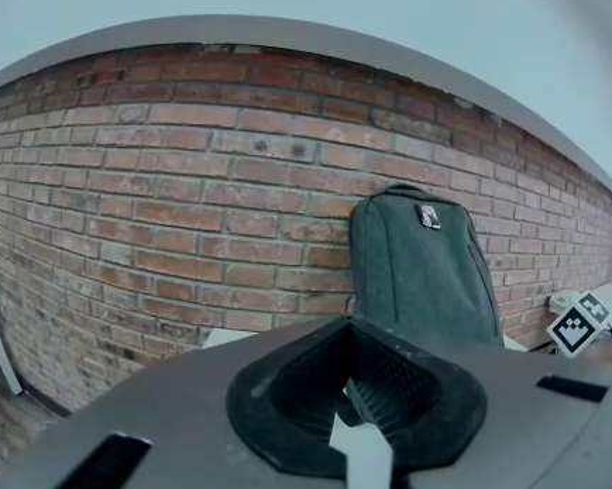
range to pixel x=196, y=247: 47 centimeters
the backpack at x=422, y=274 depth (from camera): 29 centimeters
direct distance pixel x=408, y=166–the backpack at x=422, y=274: 30 centimeters
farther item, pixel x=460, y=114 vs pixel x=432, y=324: Pixel x=460, y=114
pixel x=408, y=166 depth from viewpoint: 46 centimeters
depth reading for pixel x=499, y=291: 54 centimeters
